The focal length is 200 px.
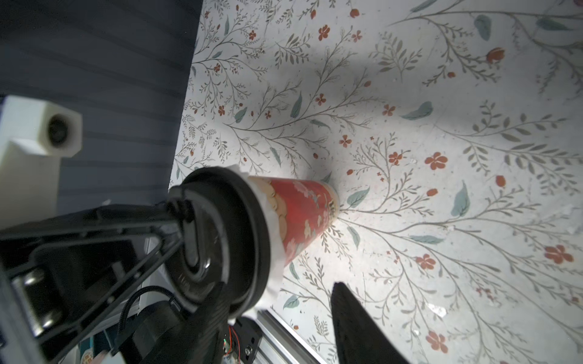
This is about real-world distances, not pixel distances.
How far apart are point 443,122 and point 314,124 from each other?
0.14 m

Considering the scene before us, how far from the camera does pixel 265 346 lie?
33.2 centimetres

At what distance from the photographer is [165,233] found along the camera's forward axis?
126 millimetres

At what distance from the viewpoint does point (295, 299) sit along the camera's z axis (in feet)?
0.97

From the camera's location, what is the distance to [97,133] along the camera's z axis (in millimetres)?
390

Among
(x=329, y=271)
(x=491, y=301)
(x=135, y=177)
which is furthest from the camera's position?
(x=135, y=177)

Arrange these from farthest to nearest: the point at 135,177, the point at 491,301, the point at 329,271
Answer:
the point at 135,177 > the point at 329,271 > the point at 491,301

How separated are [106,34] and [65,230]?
0.39 metres

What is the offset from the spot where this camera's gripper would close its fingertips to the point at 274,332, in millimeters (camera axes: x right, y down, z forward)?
(-13, 175, 225)

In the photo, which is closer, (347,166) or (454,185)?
(454,185)

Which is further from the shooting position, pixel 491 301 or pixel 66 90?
pixel 66 90

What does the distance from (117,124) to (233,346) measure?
448 millimetres

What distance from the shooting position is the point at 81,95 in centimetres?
35.1

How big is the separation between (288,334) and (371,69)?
35.4cm

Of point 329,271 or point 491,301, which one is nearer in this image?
point 491,301

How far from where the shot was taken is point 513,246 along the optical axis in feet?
0.57

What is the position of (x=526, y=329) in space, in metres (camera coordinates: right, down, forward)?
(0.205, 0.118, 0.172)

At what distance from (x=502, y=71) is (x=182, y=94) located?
0.53 m

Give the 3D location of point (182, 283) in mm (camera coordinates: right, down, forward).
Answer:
(-61, 60, 125)

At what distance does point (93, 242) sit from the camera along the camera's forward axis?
112mm

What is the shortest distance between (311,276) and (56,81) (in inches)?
18.96

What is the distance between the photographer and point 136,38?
0.38 meters

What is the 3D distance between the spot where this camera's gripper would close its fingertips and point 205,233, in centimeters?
5.2

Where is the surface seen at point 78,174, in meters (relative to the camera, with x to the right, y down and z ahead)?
(-0.394, -0.006, 0.394)

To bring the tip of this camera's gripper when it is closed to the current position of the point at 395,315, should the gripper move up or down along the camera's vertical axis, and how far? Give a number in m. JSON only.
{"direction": "down", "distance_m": 0.091}

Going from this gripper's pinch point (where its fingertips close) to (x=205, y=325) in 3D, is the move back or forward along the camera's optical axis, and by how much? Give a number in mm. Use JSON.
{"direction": "back", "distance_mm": 26}

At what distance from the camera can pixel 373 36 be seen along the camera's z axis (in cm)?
23.2
